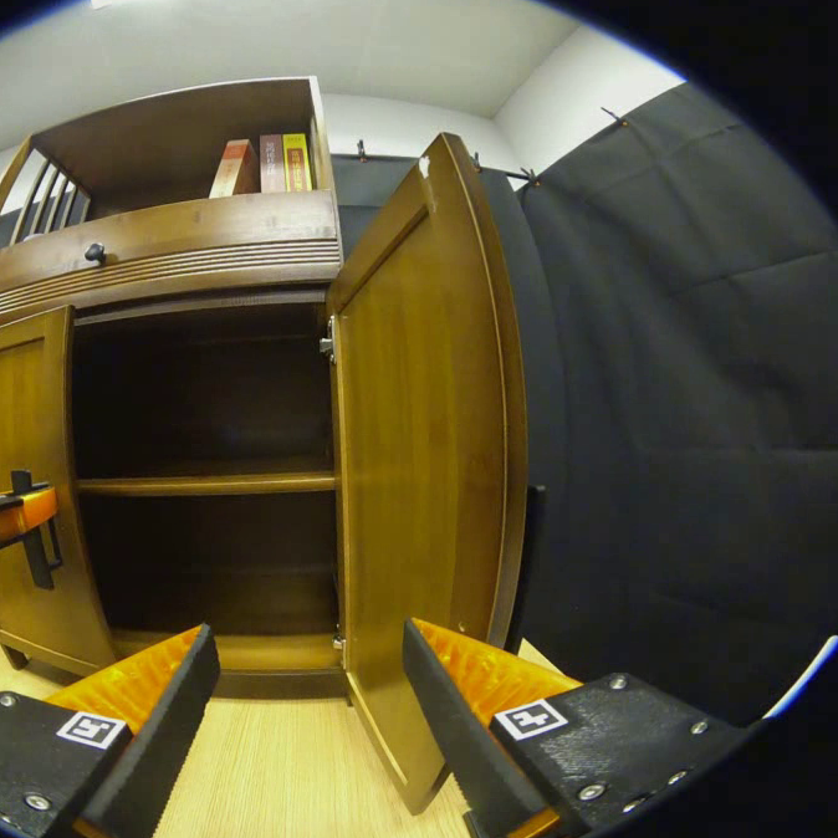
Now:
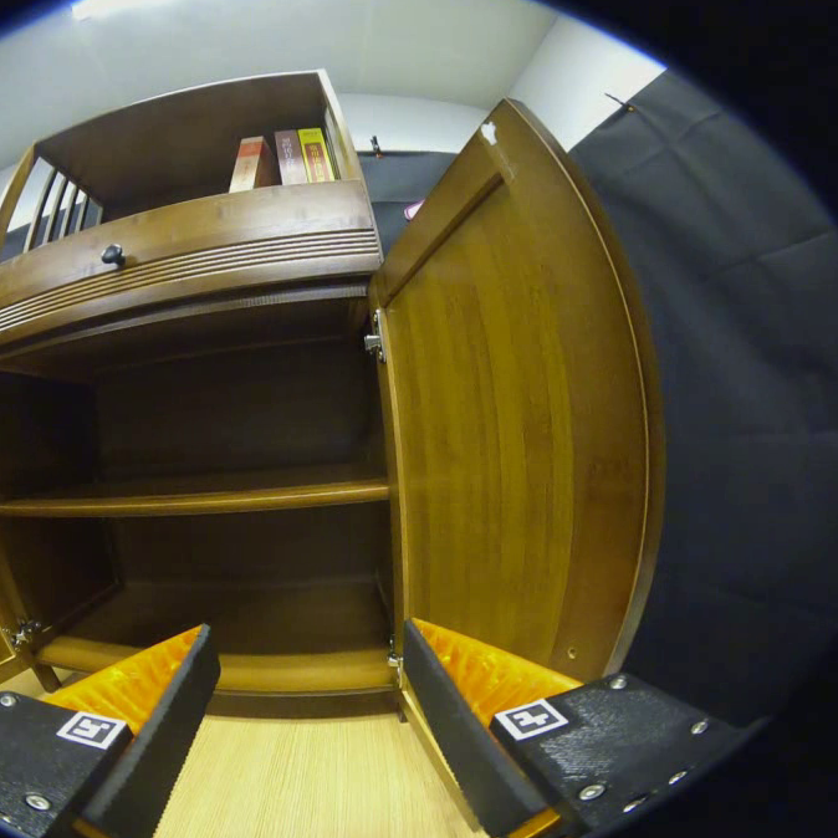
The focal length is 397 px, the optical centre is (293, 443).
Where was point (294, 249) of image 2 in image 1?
[263, 255]
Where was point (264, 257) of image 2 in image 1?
[236, 262]
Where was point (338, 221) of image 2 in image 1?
[306, 230]
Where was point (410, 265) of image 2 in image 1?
[360, 277]
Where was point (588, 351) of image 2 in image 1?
[471, 366]
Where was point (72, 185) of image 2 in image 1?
[63, 177]
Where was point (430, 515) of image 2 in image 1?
[367, 504]
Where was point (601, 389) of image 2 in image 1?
[477, 399]
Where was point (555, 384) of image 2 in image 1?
[448, 393]
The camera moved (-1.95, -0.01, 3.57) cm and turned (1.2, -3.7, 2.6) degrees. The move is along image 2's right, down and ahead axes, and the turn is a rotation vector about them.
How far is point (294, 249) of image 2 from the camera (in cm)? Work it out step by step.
Same point in image 1: (263, 255)
Lens distortion: too large to triangulate
Depth by eye ≈ 37.6 cm
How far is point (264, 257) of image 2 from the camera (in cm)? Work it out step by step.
Same point in image 1: (236, 262)
Lens distortion: too large to triangulate
Depth by eye ≈ 37.8 cm
